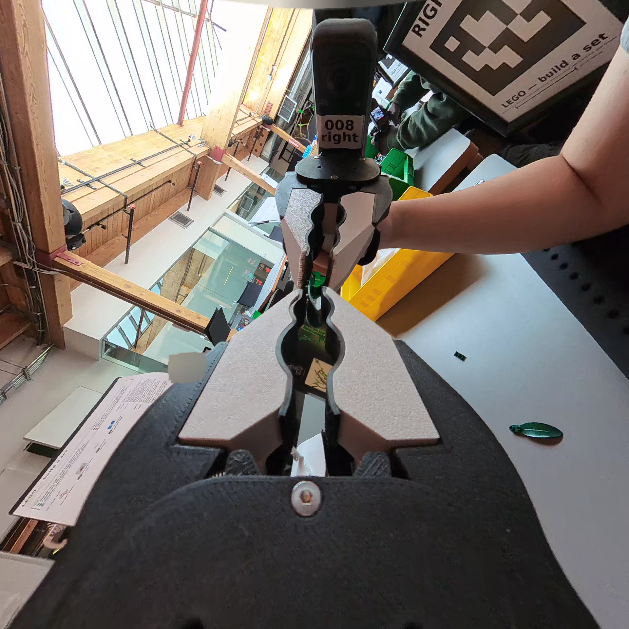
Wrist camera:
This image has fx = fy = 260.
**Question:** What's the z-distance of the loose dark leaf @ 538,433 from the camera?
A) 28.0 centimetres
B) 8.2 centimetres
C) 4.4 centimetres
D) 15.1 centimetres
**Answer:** A) 28.0 centimetres

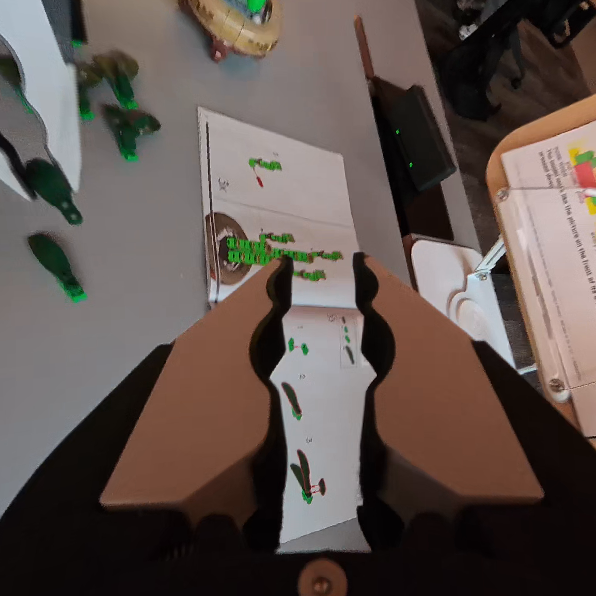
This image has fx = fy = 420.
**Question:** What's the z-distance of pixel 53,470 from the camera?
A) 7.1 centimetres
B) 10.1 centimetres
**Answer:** A) 7.1 centimetres

